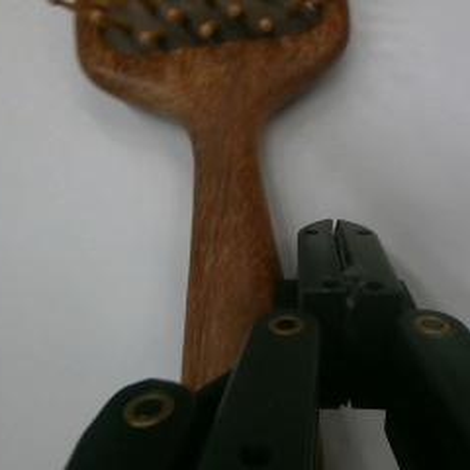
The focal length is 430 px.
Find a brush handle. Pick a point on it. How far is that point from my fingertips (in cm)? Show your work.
Where the fingertips would meet: pixel (324, 259), depth: about 11.2 cm
Brush handle: pixel (235, 263), depth: about 8.8 cm
Ahead = object depth - fingertip depth = 8.8 - 11.2 = -2.4 cm
Right of the fingertips: about -2.0 cm
Down from the fingertips: about -0.1 cm
Total distance = sqrt(ahead^2 + right^2 + down^2) = sqrt((-2.4)^2 + (-2.0)^2 + (-0.1)^2) = 3.1 cm
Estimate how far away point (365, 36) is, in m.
0.140
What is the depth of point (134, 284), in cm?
11.5
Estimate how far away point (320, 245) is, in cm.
8.8
